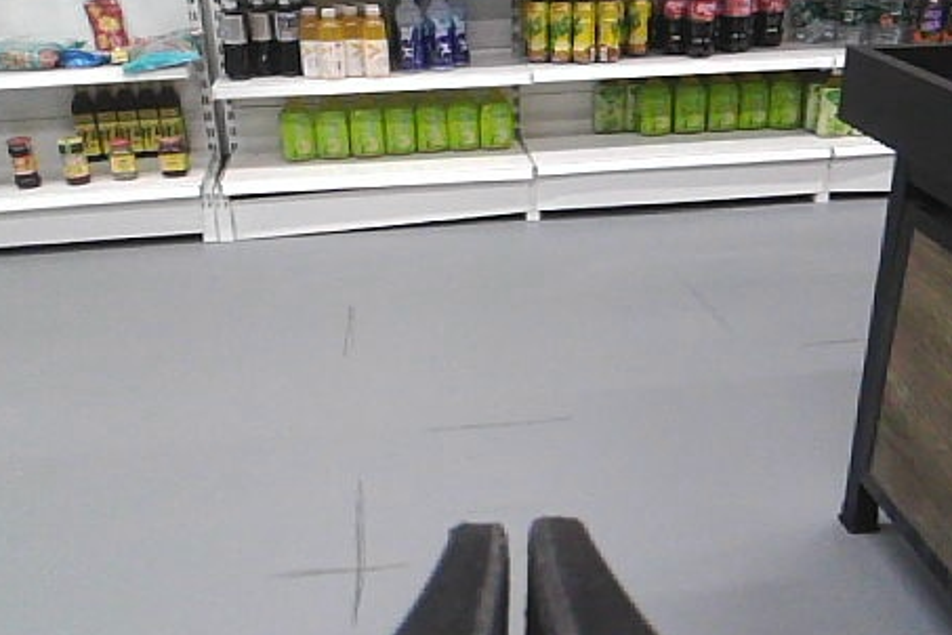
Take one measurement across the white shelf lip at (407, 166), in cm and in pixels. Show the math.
Physical span ≈ 90.2 cm
Edges: (221, 176), (527, 161)
Span in the image = √((527 − 221)² + (176 − 161)²) = 306 px
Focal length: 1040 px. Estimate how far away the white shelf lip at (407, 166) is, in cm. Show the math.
Depth = focal length × physical span ÷ span in the image = 1040 × 90.2 ÷ 306 = 306.6 cm
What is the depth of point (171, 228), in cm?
299.9
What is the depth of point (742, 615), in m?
1.53
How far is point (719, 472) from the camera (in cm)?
188.1
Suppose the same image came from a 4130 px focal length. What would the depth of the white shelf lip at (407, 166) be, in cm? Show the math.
Depth = focal length × physical span ÷ span in the image = 4130 × 90.2 ÷ 306 = 1217.4 cm
